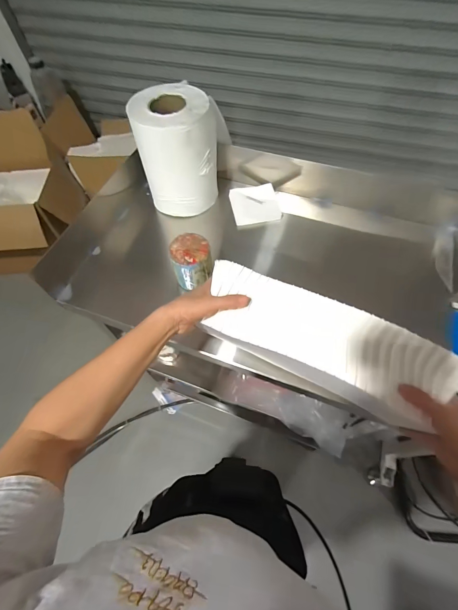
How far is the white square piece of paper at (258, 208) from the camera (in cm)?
77.6
